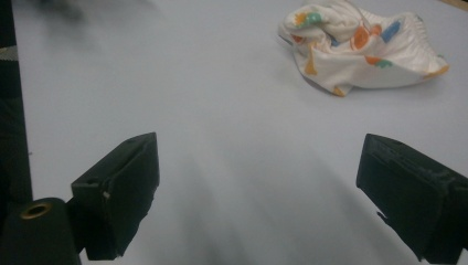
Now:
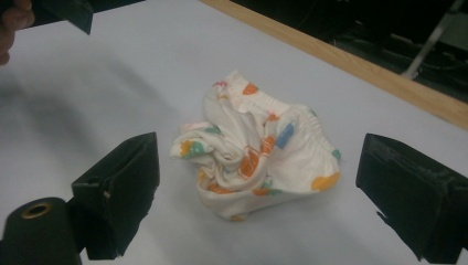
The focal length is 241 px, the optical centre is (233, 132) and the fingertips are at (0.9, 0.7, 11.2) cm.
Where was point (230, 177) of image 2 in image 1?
[339, 48]
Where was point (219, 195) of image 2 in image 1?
[333, 56]
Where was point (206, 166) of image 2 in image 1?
[317, 38]
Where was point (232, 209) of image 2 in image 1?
[338, 76]
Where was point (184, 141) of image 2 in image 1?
[299, 14]
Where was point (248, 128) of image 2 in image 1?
[360, 11]
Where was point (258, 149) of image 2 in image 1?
[369, 29]
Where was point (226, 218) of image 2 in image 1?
[328, 88]
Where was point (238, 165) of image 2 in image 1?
[353, 33]
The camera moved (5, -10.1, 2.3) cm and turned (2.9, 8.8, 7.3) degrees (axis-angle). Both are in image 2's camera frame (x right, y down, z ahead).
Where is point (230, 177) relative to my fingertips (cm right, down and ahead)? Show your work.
In image 1: (339, 48)
Lens distortion: small
With the camera's turn undone = (339, 48) rotated by (-2.9, -8.8, -7.3) degrees = (286, 56)
Parallax in y = 56 - 177 = -121 px
Pixels from centre = 56 - 132 = -76 px
Depth = (focal length · move down - pixels from centre · move ahead) / parallax = (241 · (-10.1) - (-76) · 2.3) / (-121) = (-2434.1 - (-174.8)) / (-121) = -2259.3 / (-121) = 18.7 cm
Right of the camera = (x - centre x) · depth / focal length = (230 - 233) · 18.7 / 241 = -0.2 cm
Down from the camera = (y - centre y) · depth / focal length = (177 - 132) · 18.7 / 241 = 3.5 cm
From the fingertips = (right, down, depth) - fingertips = (-0.2, 3.5, 18.7) - (0.9, 0.7, 11.2) = (-1.1, 2.8, 7.5) cm
Between the fingers? no
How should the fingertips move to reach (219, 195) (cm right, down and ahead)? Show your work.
In image 1: (333, 56)
Lens distortion: small
With the camera's turn undone = (333, 56) rotated by (-2.9, -8.8, -7.3) degrees = (282, 63)
Parallax in y = 63 - 195 = -132 px
Pixels from centre = 63 - 132 = -69 px
Depth = (focal length · move down - pixels from centre · move ahead) / parallax = (241 · (-10.1) - (-69) · 2.3) / (-132) = (-2434.1 - (-158.7)) / (-132) = -2275.4 / (-132) = 17.2 cm
Right of the camera = (x - centre x) · depth / focal length = (219 - 233) · 17.2 / 241 = -1.0 cm
Down from the camera = (y - centre y) · depth / focal length = (195 - 132) · 17.2 / 241 = 4.5 cm
From the fingertips = (right, down, depth) - fingertips = (-1.0, 4.5, 17.2) - (0.9, 0.7, 11.2) = (-1.9, 3.8, 6.0) cm
Between the fingers? no
